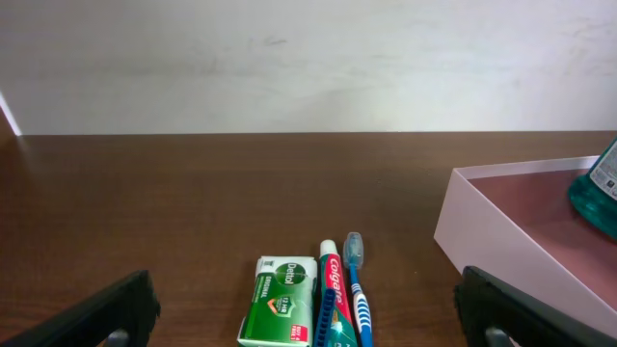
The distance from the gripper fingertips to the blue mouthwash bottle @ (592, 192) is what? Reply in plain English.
364 millimetres away.

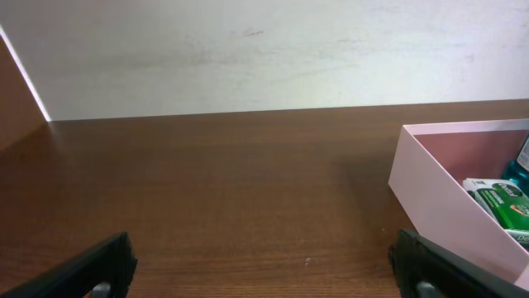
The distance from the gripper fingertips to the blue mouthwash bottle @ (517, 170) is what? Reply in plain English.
402 millimetres away.

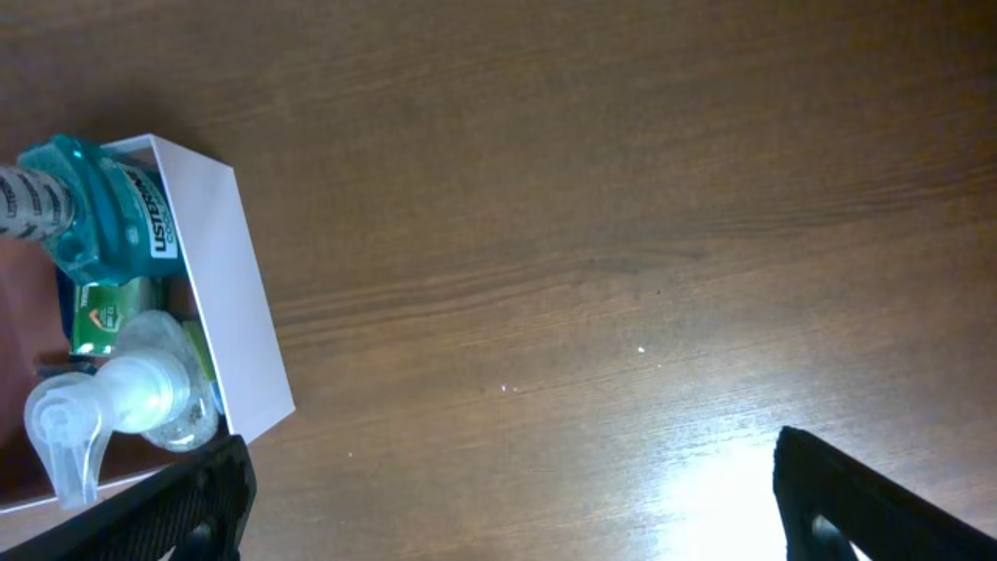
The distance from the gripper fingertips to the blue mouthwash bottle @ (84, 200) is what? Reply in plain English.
261 millimetres away.

